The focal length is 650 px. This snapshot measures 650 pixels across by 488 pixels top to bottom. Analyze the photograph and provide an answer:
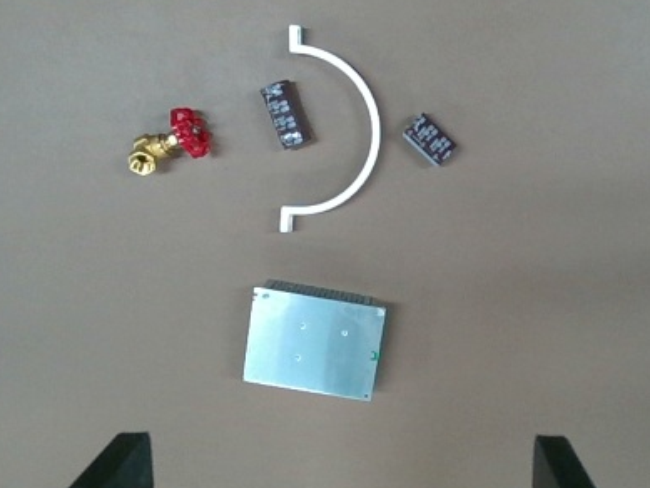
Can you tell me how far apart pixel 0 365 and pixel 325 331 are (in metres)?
0.360

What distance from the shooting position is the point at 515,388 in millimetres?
669

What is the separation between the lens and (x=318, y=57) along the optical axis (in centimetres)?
63.0

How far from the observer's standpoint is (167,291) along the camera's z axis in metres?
0.691

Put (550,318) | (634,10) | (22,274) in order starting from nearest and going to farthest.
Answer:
(634,10), (550,318), (22,274)

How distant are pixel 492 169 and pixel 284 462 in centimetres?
38.2

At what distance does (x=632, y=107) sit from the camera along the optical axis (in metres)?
0.604

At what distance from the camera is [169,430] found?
72.0 cm

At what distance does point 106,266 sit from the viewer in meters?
0.694

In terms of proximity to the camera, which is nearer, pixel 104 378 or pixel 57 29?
pixel 57 29

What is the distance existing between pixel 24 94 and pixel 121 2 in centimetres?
13.6

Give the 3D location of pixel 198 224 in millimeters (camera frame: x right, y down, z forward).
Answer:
(-128, -20, 675)

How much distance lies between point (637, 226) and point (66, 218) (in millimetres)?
582

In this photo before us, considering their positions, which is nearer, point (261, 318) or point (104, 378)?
point (261, 318)

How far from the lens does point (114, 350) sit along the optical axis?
2.330ft

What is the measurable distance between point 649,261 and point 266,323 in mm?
390

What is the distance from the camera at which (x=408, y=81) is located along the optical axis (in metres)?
0.624

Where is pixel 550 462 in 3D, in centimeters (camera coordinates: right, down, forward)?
(4.8, 4.6, 13.4)

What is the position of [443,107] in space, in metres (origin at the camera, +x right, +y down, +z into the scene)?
(0.117, -0.134, 0.625)

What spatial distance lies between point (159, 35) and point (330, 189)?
224mm

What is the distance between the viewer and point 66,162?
0.678 metres

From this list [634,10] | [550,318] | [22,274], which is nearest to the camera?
[634,10]
